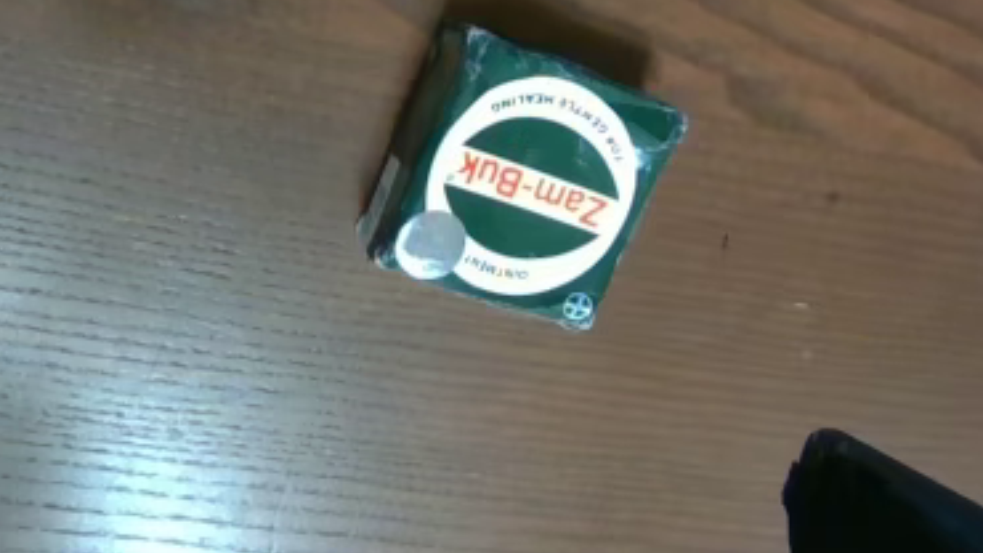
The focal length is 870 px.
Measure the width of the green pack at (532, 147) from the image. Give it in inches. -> Approx. 2.6 in
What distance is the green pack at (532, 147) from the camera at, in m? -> Approx. 0.209 m
